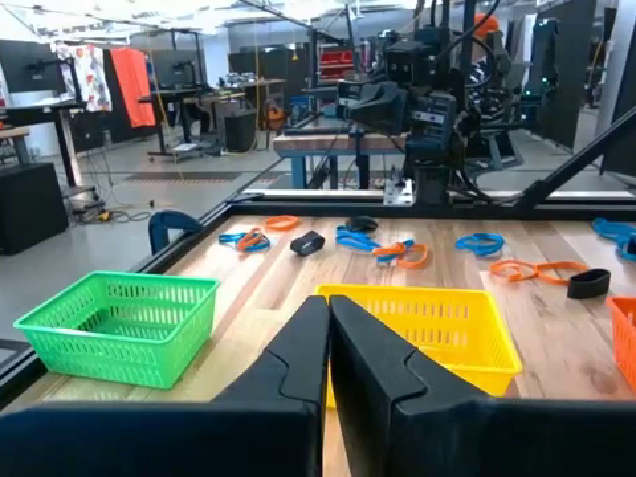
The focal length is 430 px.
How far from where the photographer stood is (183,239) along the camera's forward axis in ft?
2.164

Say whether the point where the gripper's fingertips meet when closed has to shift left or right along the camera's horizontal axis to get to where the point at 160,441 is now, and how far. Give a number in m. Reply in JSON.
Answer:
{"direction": "left", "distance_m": 0.016}

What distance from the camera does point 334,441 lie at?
299 mm

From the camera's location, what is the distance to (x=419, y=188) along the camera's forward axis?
29.21 inches

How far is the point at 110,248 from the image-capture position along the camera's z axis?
3.079 m

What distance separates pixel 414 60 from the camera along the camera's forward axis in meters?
0.565

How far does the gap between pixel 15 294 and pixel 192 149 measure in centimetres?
294.9

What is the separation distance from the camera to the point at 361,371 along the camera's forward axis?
2.92 inches

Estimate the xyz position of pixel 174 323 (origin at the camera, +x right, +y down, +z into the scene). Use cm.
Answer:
(-14.9, 8.8, 43.3)

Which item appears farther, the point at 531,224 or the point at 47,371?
the point at 531,224

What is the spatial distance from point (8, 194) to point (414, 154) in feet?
10.808

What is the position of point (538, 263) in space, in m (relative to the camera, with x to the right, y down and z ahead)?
(0.279, 0.031, 0.560)

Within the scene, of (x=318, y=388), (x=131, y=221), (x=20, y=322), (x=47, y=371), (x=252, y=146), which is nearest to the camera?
(x=318, y=388)

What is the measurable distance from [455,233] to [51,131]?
15.049 ft

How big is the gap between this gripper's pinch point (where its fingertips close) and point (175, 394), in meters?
0.292

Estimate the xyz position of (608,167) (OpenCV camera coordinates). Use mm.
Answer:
(2353, -575, 3608)

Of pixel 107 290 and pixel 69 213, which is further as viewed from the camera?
pixel 69 213

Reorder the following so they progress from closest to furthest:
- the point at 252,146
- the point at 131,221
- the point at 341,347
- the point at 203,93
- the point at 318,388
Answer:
the point at 318,388
the point at 341,347
the point at 131,221
the point at 203,93
the point at 252,146

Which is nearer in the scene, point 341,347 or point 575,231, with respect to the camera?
point 341,347

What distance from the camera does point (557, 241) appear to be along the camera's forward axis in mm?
622

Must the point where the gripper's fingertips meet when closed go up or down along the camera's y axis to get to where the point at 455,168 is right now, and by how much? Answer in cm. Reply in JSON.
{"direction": "up", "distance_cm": 13.4}

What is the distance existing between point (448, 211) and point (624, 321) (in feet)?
1.377

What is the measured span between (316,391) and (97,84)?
4.248m

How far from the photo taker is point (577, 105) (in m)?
4.797

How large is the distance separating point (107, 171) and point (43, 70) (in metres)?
1.759

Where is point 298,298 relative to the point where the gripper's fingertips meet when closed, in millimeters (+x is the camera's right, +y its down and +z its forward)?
(-26, 50, 388)

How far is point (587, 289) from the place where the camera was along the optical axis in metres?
0.469
